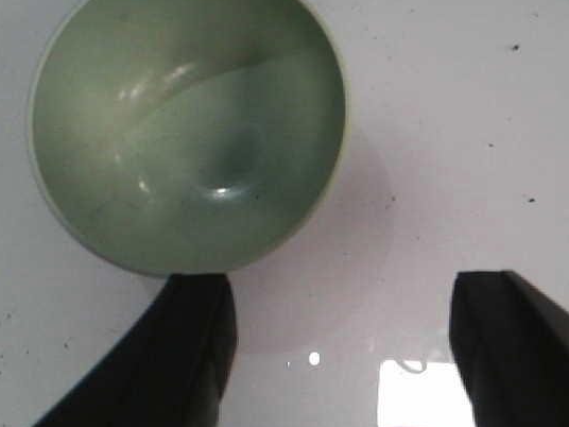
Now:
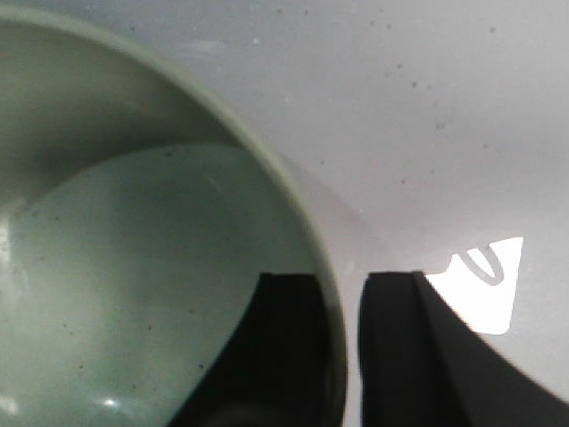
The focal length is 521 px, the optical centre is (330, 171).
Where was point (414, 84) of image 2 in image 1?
[372, 42]
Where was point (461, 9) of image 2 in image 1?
[393, 6]
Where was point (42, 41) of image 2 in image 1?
[189, 3]
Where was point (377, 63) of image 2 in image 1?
[351, 32]
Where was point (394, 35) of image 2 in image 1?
[360, 19]
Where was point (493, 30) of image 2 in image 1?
[409, 16]
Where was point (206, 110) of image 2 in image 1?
[260, 55]
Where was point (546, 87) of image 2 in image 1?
[439, 42]
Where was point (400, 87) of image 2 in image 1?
[364, 44]
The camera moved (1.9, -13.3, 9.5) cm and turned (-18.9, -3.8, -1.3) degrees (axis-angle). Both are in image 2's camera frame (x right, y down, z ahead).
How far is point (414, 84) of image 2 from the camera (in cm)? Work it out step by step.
In image 1: (372, 42)
Lens distortion: small
With the camera's turn undone = (372, 42) rotated by (18.9, 3.8, 1.3) degrees = (422, -165)
Parallax in y = -165 - 84 = -249 px
Pixels from centre = -165 - 171 = -336 px
Depth = (focal length * move down - pixels from centre * move ahead) / parallax = (521 * (-13.3) - (-336) * 9.5) / (-249) = (-6929.3 - (-3192)) / (-249) = -3737.3 / (-249) = 15.0 cm
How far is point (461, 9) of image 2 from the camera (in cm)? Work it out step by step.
In image 1: (393, 6)
Lens distortion: small
With the camera's turn undone = (393, 6) rotated by (18.9, 3.8, 1.3) degrees = (451, -215)
Parallax in y = -215 - 9 = -224 px
Pixels from centre = -215 - 171 = -386 px
Depth = (focal length * move down - pixels from centre * move ahead) / parallax = (521 * (-13.3) - (-386) * 9.5) / (-224) = (-6929.3 - (-3667)) / (-224) = -3262.3 / (-224) = 14.6 cm
